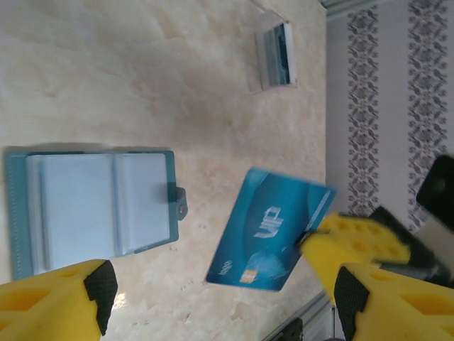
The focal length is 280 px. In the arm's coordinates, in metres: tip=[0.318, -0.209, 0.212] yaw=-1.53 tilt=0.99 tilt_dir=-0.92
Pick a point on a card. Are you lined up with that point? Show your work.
Card: at (265, 234)
Where the gripper would land if lowered vertically: (33, 223)
Gap right in the picture ≈ 0.067 m
Gap up in the picture ≈ 0.001 m
Picture right, in the arm's axes = (cos(yaw), sin(yaw)) = (cos(-1.53), sin(-1.53)) = (0.041, -0.999)
Picture up, in the arm's axes = (-sin(yaw), cos(yaw)) = (0.999, 0.041)
Move = gap right × picture right + gap up × picture up = 0.067 × (0.041, -0.999) + 0.001 × (0.999, 0.041) = (0.004, -0.067) m
Goal = tip + move = (0.318, -0.209) + (0.004, -0.067) = (0.322, -0.276) m
Distance to move = √(0.004² + (-0.067)²) = 0.067 m
Lined up (within 0.02 m)? 0.067 ≥ 0.02, so no
